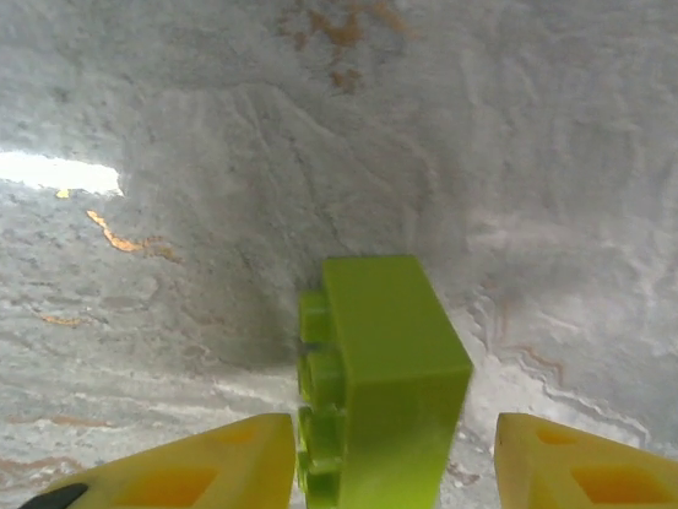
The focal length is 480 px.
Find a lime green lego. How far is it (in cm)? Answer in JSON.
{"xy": [385, 374], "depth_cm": 6.9}
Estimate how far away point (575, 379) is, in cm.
13.3
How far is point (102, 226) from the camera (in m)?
0.08
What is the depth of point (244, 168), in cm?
7.9
